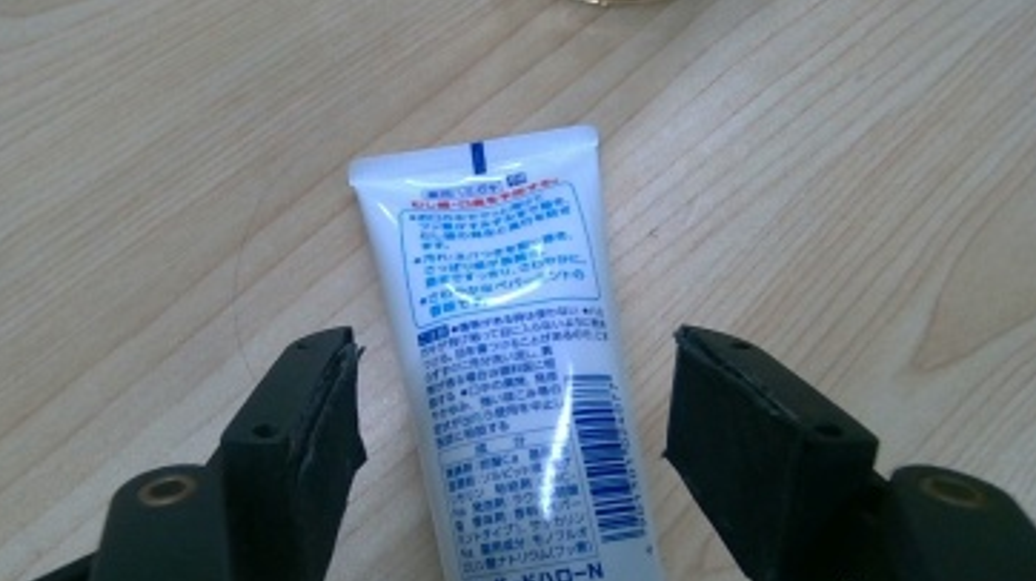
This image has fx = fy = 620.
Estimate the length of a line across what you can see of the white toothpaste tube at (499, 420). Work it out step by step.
Actual size ≈ 4.2 cm
Endpoints: (419, 433), (625, 401)
Size in pixels = sqrt((625 - 419)^2 + (433 - 401)^2) = 208 px
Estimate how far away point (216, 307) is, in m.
0.158
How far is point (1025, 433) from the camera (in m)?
0.142
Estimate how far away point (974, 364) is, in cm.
14.6
